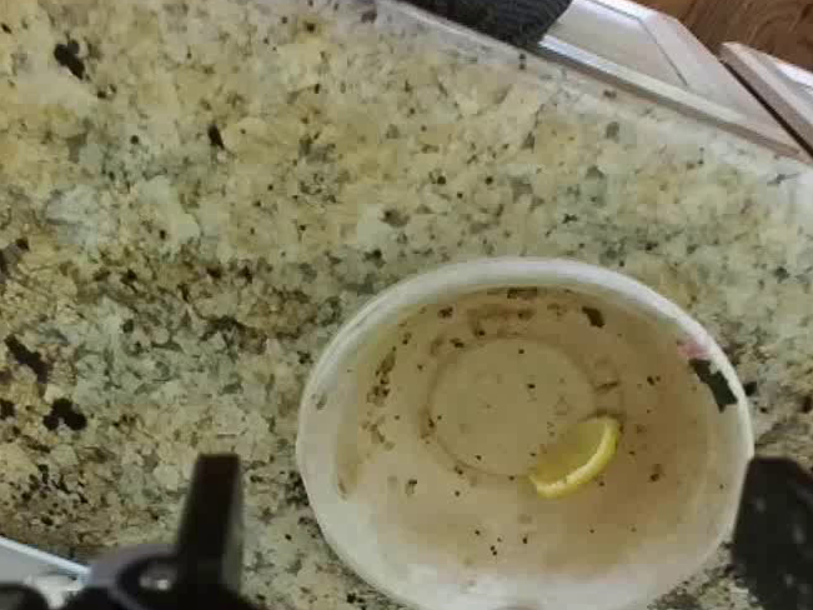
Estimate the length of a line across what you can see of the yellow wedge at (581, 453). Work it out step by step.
Real size ~ 5.5 cm
Opposite edges: (536, 490), (620, 423)
Apparent size = sqrt((620 - 536)**2 + (490 - 423)**2) = 107 px
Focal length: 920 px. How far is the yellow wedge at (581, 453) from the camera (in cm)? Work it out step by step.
Depth = focal length * real size / apparent size = 920 * 5.5 / 107 = 47.3 cm
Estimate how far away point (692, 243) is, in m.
0.42
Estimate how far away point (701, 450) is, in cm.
42.8
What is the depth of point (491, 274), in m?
0.38
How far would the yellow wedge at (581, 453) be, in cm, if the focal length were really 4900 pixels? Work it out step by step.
Depth = focal length * real size / apparent size = 4900 * 5.5 / 107 = 251.9 cm
